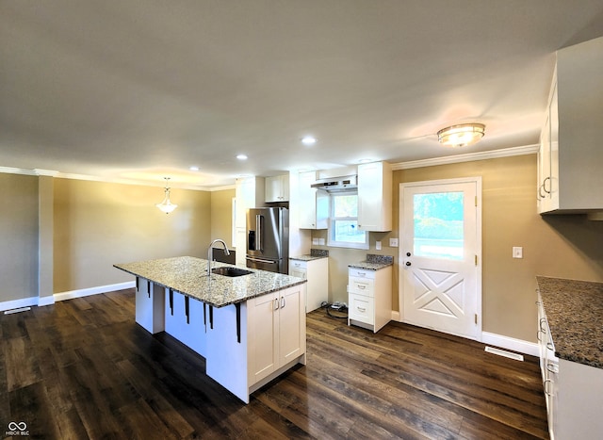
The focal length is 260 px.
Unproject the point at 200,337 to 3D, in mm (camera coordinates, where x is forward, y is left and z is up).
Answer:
(2906, 1152, -1339)

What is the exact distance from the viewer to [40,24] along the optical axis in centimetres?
107

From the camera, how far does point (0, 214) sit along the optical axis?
13.7ft

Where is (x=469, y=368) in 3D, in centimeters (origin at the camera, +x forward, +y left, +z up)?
(261, -172, -152)

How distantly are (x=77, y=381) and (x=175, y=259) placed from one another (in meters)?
1.81

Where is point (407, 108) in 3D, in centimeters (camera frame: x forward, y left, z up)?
(187, -78, 81)

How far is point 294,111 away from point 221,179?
3844mm

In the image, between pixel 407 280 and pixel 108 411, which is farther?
pixel 407 280

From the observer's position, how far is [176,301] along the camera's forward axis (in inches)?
128

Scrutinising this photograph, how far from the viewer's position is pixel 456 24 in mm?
1061

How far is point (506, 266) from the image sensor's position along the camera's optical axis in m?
3.01

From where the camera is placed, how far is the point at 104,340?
10.5ft

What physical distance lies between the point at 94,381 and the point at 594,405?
3570 mm

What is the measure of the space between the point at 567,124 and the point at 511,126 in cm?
112

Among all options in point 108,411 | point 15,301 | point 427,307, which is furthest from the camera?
point 15,301

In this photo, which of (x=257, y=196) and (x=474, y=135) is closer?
(x=474, y=135)

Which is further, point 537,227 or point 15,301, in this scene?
point 15,301

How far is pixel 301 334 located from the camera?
8.70 feet

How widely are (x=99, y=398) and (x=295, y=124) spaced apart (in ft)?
9.43

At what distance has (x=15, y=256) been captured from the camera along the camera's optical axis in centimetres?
432

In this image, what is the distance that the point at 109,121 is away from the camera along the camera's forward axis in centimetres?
214

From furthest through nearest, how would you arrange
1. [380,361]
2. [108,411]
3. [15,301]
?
1. [15,301]
2. [380,361]
3. [108,411]

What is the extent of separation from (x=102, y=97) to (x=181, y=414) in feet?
7.84
